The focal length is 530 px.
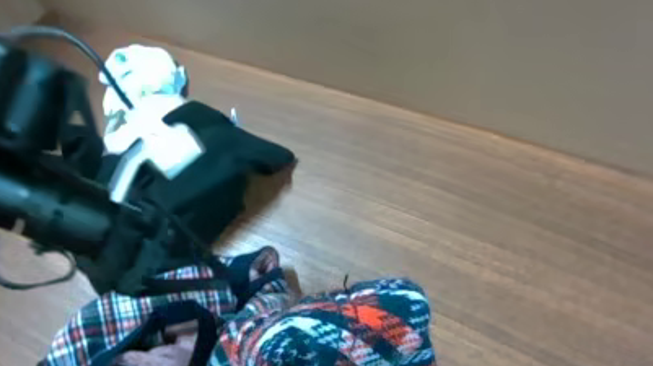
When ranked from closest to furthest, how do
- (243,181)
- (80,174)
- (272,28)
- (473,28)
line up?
1. (80,174)
2. (473,28)
3. (243,181)
4. (272,28)

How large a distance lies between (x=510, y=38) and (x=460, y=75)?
0.081m

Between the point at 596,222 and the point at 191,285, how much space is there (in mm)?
403

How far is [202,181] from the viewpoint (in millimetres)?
591

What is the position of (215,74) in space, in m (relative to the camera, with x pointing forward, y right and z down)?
(0.788, -0.163, -0.159)

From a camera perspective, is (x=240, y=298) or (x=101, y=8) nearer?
(x=240, y=298)

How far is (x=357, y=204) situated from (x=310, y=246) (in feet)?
0.242

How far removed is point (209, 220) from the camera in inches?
23.23

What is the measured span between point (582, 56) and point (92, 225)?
1.419 ft

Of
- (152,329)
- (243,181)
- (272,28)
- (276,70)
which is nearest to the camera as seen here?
(152,329)

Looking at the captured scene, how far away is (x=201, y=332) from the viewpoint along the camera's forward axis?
0.481 m

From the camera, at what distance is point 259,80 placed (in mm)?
759

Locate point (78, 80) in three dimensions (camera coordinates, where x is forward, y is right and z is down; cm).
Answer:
(36.6, -17.1, -7.0)

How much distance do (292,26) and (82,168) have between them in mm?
348

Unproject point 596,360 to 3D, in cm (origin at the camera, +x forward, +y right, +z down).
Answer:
(45.9, 24.0, 15.8)

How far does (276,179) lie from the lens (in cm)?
65.0

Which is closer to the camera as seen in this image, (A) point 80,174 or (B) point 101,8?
(A) point 80,174

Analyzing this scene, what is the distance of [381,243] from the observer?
56.9 cm

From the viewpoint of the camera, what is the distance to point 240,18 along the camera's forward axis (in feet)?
2.307

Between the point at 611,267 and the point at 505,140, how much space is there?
0.601ft

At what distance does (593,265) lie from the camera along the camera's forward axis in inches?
20.07

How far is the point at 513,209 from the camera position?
562 mm

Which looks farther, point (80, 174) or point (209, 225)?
point (209, 225)
